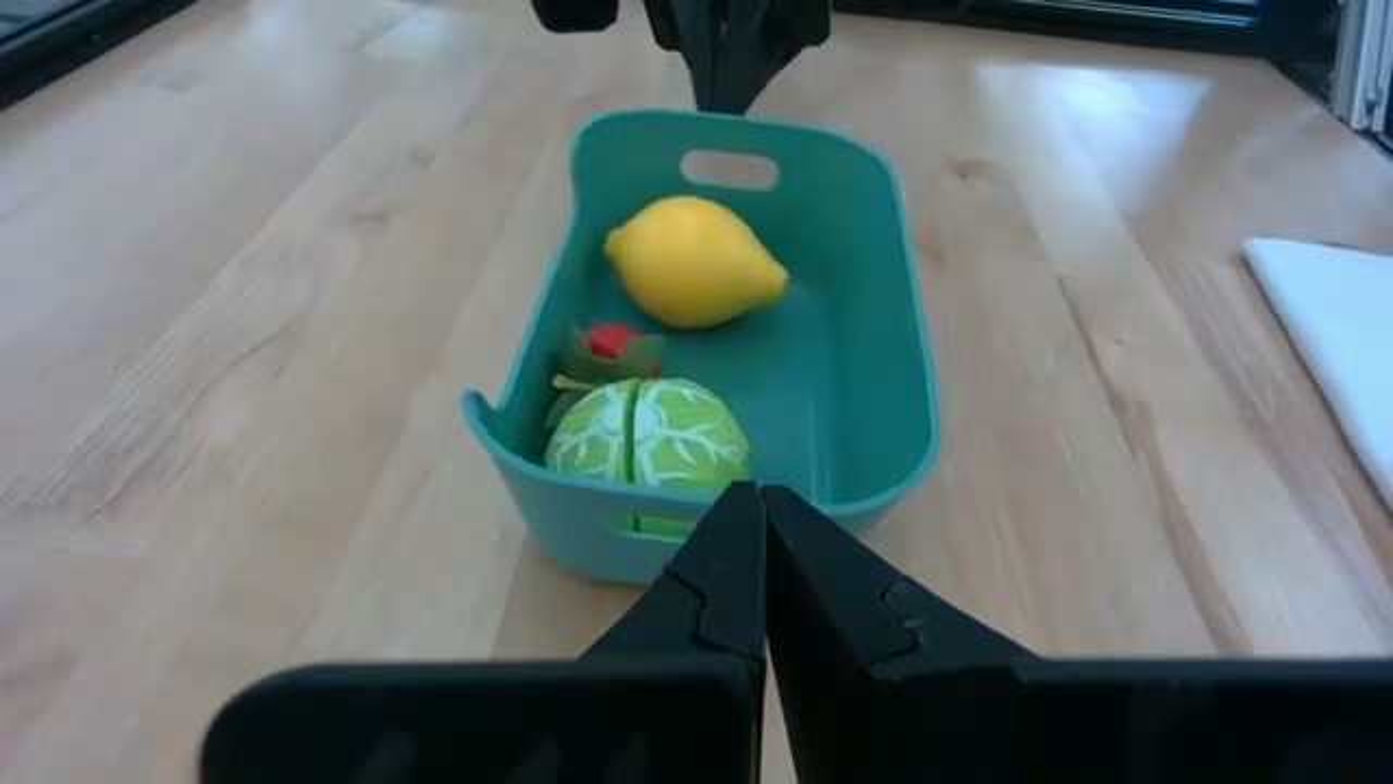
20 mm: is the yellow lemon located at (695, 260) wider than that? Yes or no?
Yes
